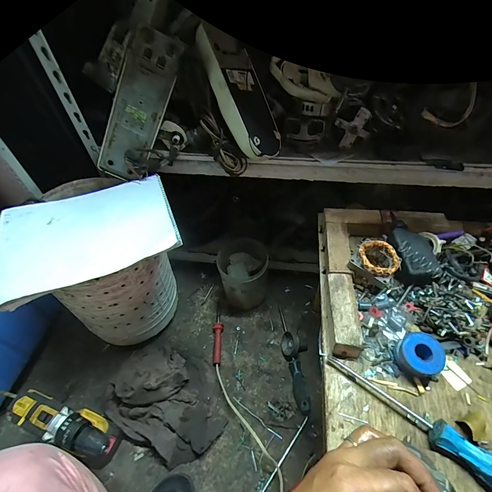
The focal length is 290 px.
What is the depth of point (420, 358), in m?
0.382
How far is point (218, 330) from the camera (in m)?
0.788
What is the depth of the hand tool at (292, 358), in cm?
73.1
